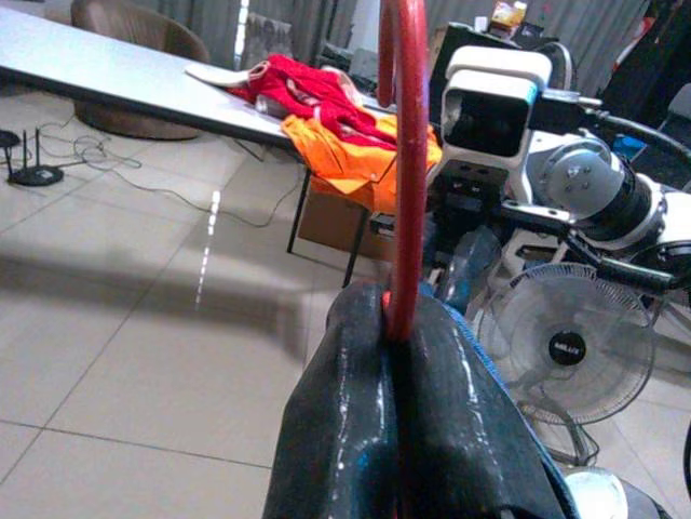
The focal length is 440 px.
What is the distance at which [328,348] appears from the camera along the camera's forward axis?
0.068m

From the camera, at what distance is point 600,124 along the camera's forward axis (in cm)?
22.9

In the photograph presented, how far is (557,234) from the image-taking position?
0.790ft

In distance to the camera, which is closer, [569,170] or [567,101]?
[567,101]

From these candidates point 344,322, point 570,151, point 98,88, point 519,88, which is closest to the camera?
point 344,322

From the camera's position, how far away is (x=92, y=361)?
1074 mm

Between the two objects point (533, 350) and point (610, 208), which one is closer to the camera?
point (610, 208)

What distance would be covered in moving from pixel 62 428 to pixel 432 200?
1034 millimetres

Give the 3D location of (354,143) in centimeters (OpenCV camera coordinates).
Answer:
(1.4, -24.6, 93.4)

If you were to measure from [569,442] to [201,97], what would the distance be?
134.4 centimetres

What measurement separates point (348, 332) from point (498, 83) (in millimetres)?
179

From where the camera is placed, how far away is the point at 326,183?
35.15 inches

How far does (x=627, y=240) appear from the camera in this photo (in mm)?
329

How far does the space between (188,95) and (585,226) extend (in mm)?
852

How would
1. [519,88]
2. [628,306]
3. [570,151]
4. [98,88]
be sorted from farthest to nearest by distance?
[628,306], [98,88], [570,151], [519,88]

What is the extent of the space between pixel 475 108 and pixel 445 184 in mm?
46

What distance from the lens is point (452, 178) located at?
0.240 m

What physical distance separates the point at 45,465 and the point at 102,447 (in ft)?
0.322

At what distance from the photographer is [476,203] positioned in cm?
24.0

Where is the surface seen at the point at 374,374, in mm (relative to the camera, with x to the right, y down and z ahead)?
(4, 16, 63)

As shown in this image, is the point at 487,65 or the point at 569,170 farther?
the point at 569,170

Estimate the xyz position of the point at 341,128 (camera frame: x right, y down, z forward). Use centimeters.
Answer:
(-1.3, -28.1, 94.4)

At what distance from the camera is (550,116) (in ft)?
0.698
